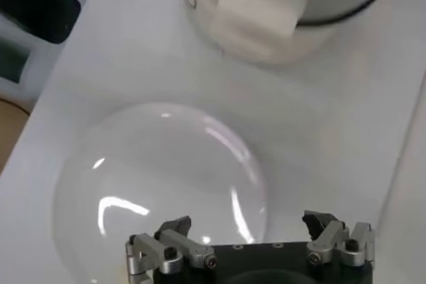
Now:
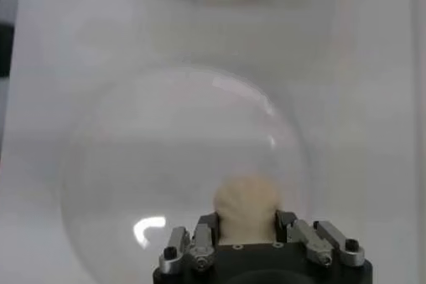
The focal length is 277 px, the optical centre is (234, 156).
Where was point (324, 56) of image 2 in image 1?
[320, 129]
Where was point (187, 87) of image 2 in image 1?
[191, 120]
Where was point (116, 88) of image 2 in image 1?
[134, 102]
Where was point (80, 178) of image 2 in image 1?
[78, 167]
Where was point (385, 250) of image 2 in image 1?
out of view
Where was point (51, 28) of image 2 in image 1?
[100, 37]
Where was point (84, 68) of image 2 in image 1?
[114, 77]
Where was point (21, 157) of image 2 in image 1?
[39, 133]
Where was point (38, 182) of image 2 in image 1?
[45, 157]
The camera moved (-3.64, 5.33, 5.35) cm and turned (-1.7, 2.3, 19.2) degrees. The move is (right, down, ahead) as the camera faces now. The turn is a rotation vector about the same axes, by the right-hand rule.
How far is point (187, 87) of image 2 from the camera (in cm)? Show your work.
Same point in image 1: (191, 120)
Lens distortion: small
With the camera's turn undone = (191, 120) rotated by (1.7, -2.3, -19.2) degrees = (169, 130)
Parallax in y = 130 − 87 = 43 px
Pixels from centre = 130 − 156 = -26 px
Depth = (focal length × move down − pixels from centre × move ahead) ÷ parallax = (277 × 5.33 − (-26) × 5.35) ÷ 43 = (1476.41 − (-139.1)) ÷ 43 = 1615.51 ÷ 43 = 37.6 cm
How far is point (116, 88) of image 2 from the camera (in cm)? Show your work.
Same point in image 1: (134, 102)
Lens distortion: small
With the camera's turn undone = (134, 102) rotated by (1.7, -2.3, -19.2) degrees = (107, 131)
Parallax in y = 131 − 88 = 43 px
Pixels from centre = 131 − 156 = -25 px
Depth = (focal length × move down − pixels from centre × move ahead) ÷ parallax = (277 × 5.33 − (-25) × 5.35) ÷ 43 = (1476.41 − (-133.75)) ÷ 43 = 1610.16 ÷ 43 = 37.4 cm
